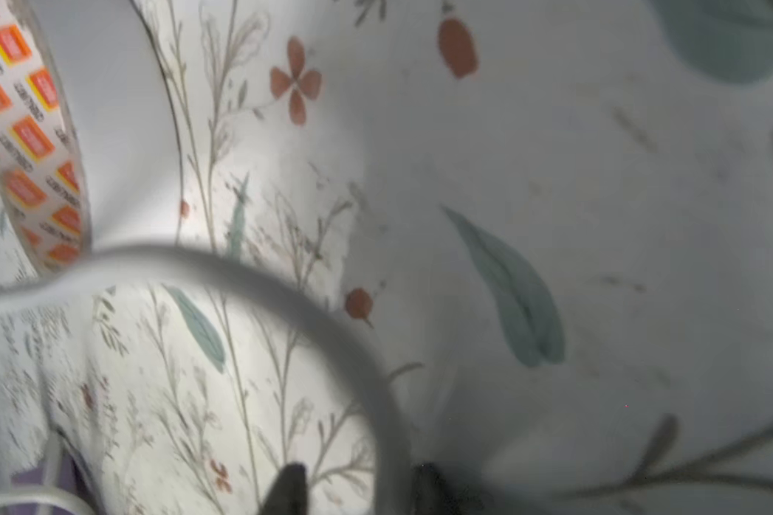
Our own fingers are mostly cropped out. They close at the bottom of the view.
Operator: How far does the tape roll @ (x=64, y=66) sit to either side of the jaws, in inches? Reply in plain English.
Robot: For the tape roll @ (x=64, y=66): 2.7 inches to the left.
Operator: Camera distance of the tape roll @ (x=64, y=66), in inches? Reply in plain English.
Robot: Approximately 4.4 inches.
